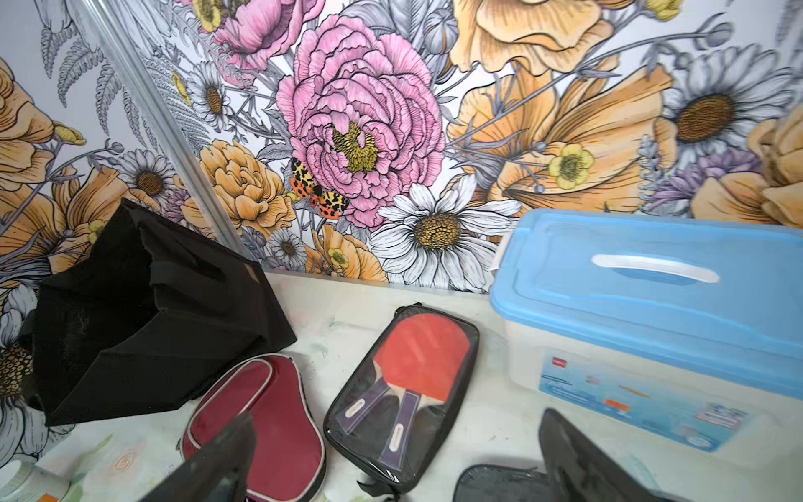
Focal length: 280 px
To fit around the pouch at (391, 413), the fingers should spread 6.9 inches.
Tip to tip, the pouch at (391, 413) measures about 10.8 inches.
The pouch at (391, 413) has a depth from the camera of 16.7 inches.
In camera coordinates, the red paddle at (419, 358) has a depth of 19.2 inches.
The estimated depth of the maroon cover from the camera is 18.4 inches.
